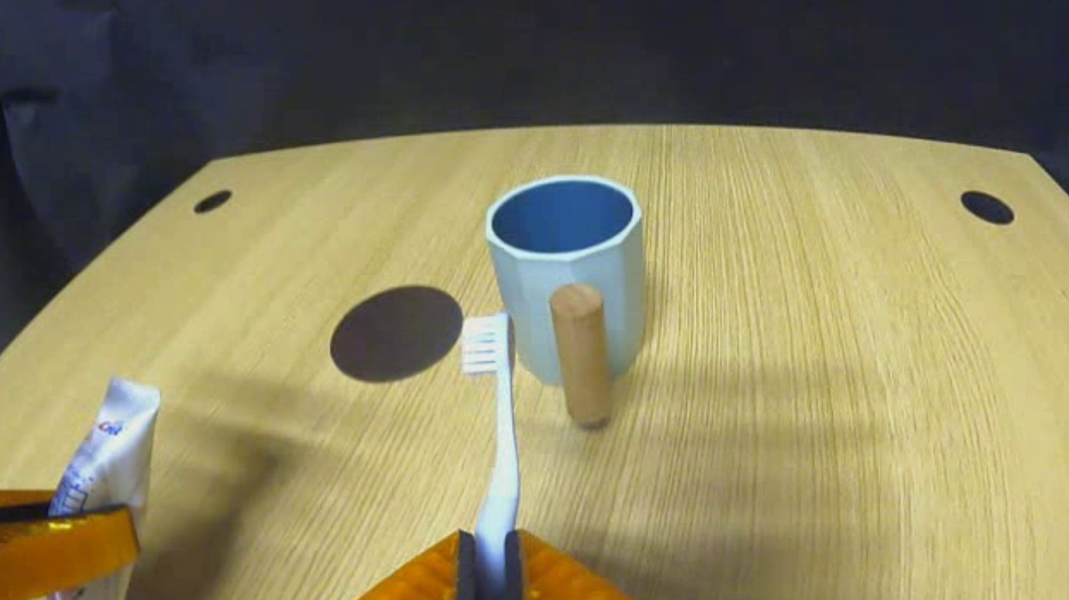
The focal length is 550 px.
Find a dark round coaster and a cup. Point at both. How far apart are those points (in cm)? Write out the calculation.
Dark round coaster: at (396, 334), depth ≈ 37.8 cm
Cup: at (564, 222), depth ≈ 30.1 cm
Offset across the image ≈ 12.9 cm
Depth offset = 37.8 - 30.1 = 7.7 cm
Straight-line distance = √(offset across the image² + depth offset²) = √(12.9² + 7.7²) = 15.0 cm
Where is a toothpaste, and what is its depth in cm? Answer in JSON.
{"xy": [121, 483], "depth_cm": 18.9}
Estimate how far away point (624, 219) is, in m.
0.273
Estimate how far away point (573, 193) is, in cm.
28.6
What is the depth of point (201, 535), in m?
0.270
